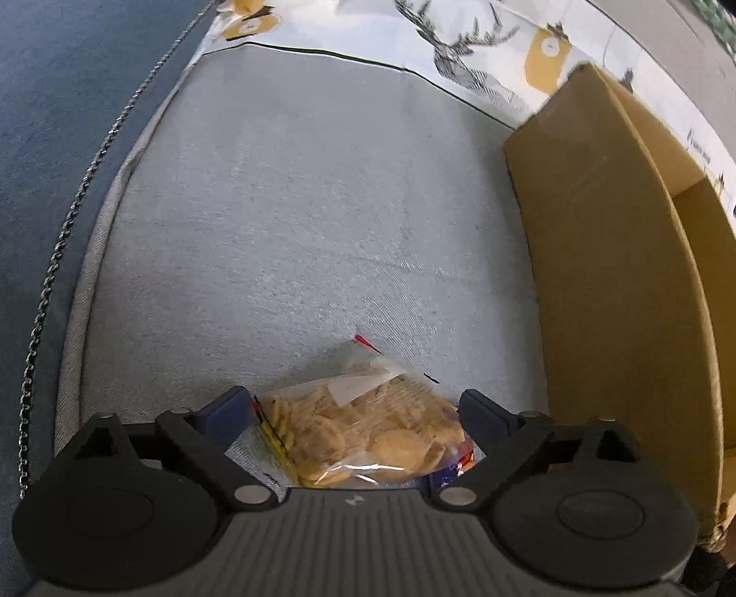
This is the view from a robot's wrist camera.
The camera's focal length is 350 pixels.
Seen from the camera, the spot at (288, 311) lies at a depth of 19 cm.
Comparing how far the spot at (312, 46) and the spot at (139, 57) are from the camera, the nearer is the spot at (139, 57).
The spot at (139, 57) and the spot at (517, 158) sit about 32 cm from each other.
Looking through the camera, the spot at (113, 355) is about 15 cm away.
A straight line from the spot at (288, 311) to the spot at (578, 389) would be 19 cm long.
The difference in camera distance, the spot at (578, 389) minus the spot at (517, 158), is -9 cm.
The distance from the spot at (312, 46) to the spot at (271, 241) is 21 cm.
